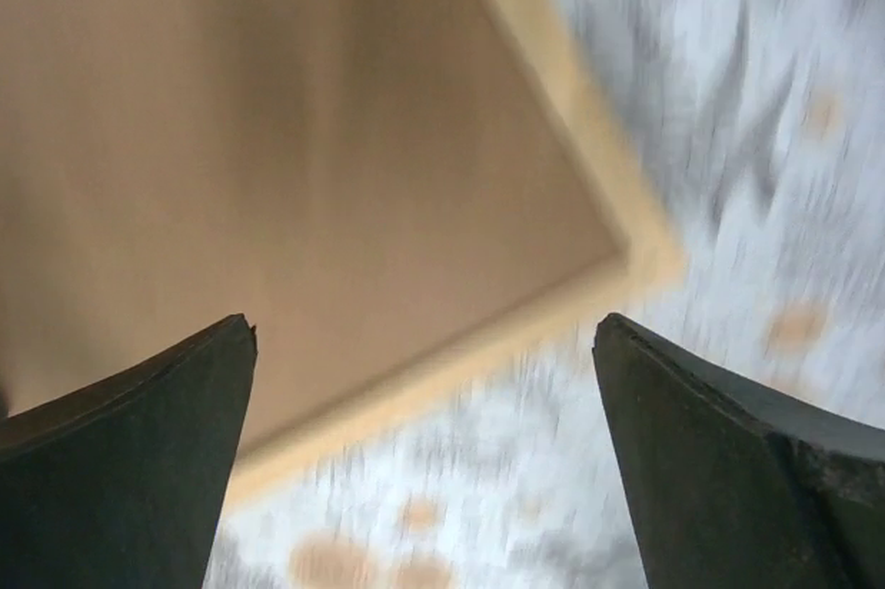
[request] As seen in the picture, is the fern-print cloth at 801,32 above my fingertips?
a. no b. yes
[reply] b
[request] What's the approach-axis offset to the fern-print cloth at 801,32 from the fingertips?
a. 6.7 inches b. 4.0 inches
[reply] b
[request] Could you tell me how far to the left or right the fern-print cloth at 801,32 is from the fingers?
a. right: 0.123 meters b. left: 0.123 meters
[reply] a
